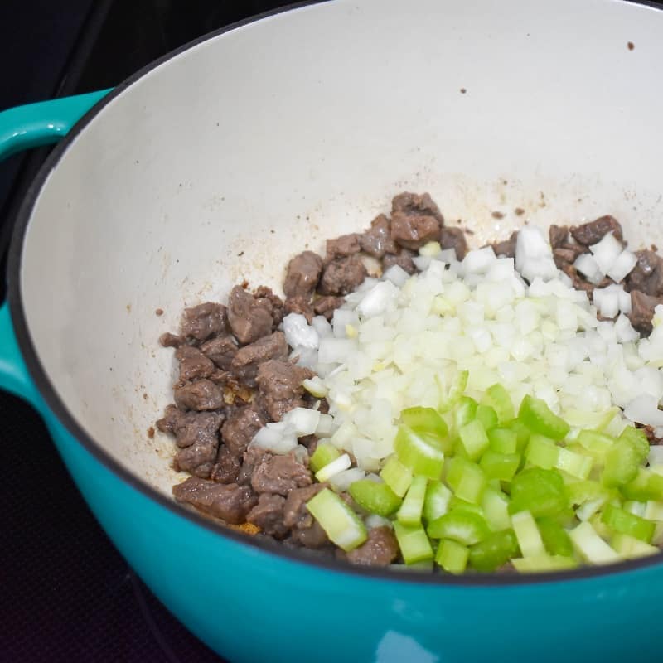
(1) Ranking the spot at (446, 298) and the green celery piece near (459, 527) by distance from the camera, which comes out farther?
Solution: The spot at (446, 298)
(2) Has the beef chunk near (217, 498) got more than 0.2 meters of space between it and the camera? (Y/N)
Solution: Y
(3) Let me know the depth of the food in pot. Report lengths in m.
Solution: 0.443 meters
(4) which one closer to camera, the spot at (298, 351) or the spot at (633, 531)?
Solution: The spot at (633, 531)
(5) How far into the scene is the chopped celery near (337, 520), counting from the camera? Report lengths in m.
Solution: 0.417 meters
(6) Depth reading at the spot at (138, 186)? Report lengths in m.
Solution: 0.458 meters
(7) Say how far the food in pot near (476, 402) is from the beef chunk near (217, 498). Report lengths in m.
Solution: 0.079 meters
